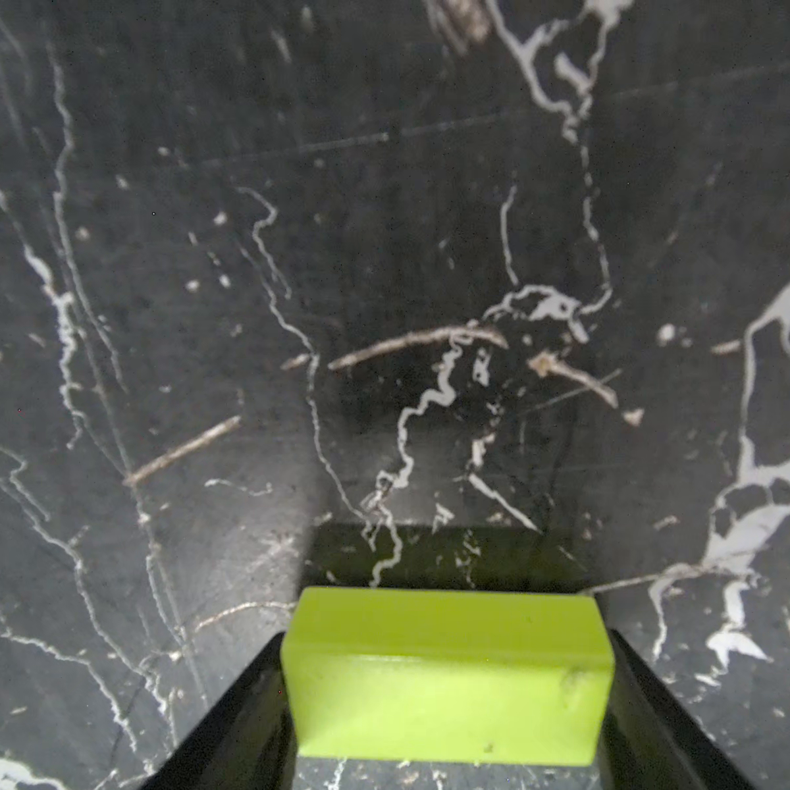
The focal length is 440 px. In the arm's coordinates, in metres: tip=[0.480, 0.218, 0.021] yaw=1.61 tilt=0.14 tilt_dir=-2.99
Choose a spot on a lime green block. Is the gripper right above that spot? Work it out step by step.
Lime green block: at (451, 656)
Spot straight below the gripper: (451, 653)
Offset right in the image ≈ 0.000 m
Offset up in the image ≈ 0.012 m
Image right, in the arm's axes = (cos(yaw), sin(yaw)) = (cos(1.61), sin(1.61)) = (-0.039, 0.999)
Image up, in the arm's axes = (-sin(yaw), cos(yaw)) = (-0.999, -0.039)
Move = offset right × image right + offset up × image up = 0.000 × (-0.039, 0.999) + 0.012 × (-0.999, -0.039) = (-0.012, 0.000) m
New position = tip + move = (0.480, 0.218) + (-0.012, 0.000) = (0.468, 0.218) m
Length of the move = √((-0.012)² + 0.000²) = 0.012 m
Lined up (within 0.02 m)? 0.012 < 0.02, so yes
